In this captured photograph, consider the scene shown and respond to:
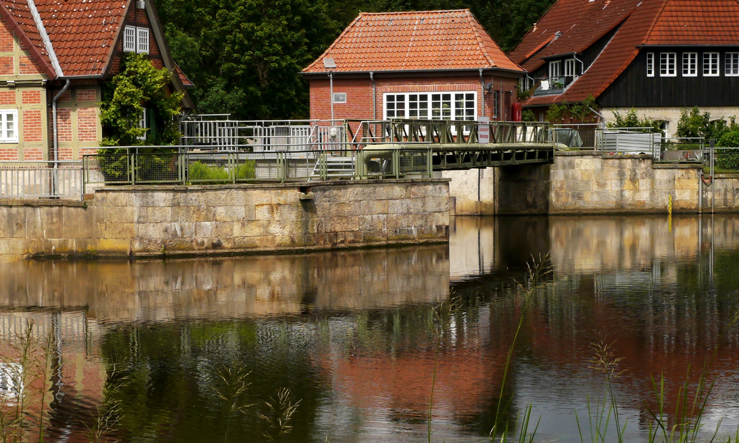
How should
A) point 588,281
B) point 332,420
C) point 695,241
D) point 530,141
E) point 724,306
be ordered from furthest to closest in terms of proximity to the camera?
1. point 530,141
2. point 695,241
3. point 588,281
4. point 724,306
5. point 332,420

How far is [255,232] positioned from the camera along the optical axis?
27.9 meters

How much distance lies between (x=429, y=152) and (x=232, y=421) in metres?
19.4

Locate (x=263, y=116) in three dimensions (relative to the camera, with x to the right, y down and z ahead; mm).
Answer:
(-4909, -4865, 52248)

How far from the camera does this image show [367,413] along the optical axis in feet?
41.1

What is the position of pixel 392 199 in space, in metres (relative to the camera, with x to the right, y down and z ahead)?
(0.59, -0.58, 29.46)

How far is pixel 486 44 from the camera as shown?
147 ft

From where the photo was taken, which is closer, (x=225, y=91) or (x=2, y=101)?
(x=2, y=101)

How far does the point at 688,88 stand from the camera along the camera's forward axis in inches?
1850

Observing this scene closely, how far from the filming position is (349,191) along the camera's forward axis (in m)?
28.7

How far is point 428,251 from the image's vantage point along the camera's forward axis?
95.9 ft

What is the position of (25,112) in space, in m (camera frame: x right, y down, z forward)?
(-10.08, -3.18, 32.80)

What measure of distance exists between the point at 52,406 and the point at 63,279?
11672 mm

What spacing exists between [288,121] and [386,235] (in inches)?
312

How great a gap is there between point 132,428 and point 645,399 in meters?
5.72

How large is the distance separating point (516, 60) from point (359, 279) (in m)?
34.1

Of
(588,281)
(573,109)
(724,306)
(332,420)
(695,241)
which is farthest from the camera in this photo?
(573,109)

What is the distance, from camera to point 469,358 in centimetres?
1565

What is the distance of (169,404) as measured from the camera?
13.1 meters

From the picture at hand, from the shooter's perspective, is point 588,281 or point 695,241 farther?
point 695,241

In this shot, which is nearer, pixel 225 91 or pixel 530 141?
pixel 530 141

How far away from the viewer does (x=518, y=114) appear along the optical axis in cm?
4611

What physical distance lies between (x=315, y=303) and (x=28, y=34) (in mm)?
16281
